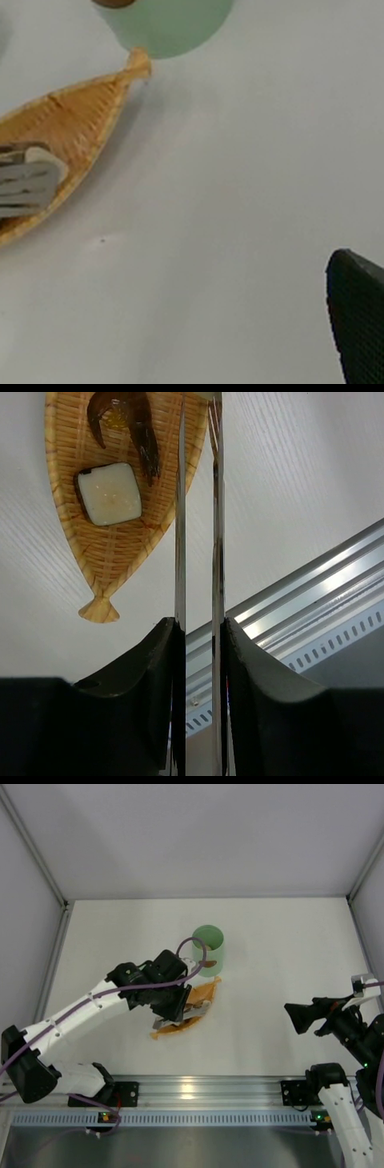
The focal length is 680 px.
Input: Straight-line distance, the orange leaf-shaped tray at pixel (x=91, y=115) to the point at (x=199, y=233)?
Output: Around 4.9 in.
Input: Depth to the point at (x=127, y=291), please.
Output: Around 18.3 in.
Input: What's the camera's distance to the point at (x=336, y=44)?
Output: Around 19.3 in.
Input: how far is it the point at (x=336, y=44) to the point at (x=256, y=91)
Output: Around 2.6 in.
Input: What depth would a depth sensor at the camera report for the orange leaf-shaped tray at pixel (x=91, y=115)?
Output: Around 20.0 in.
